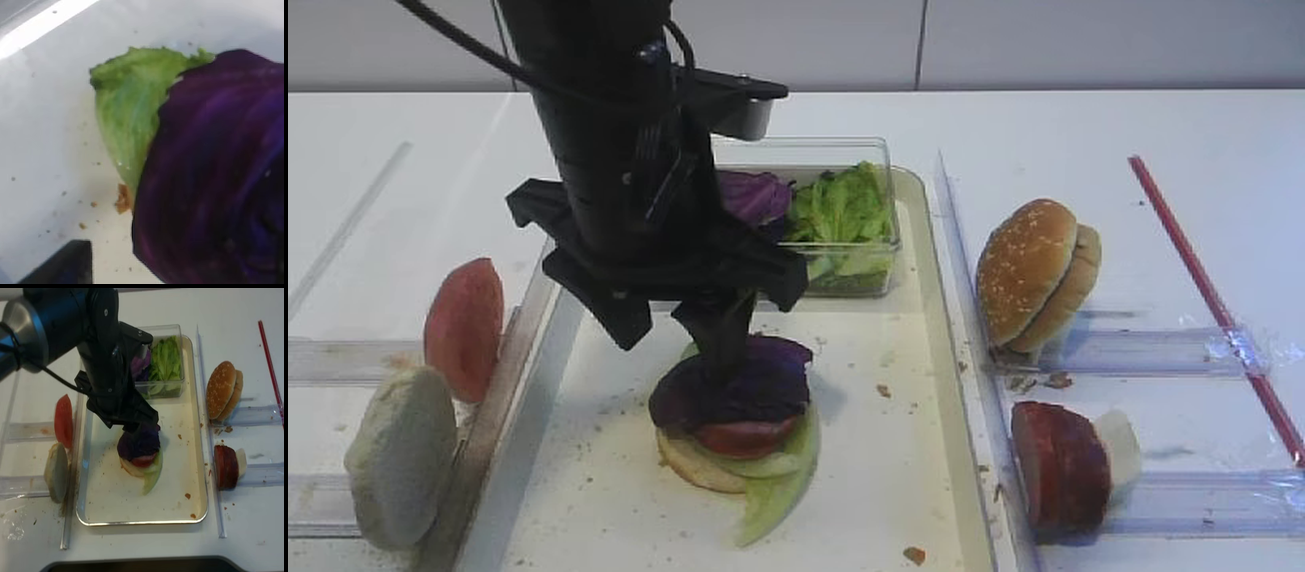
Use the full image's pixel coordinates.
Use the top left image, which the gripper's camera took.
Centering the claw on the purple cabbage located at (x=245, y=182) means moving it 0.8 in to the right and 0.8 in up.
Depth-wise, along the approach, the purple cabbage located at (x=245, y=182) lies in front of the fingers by 0.6 in.
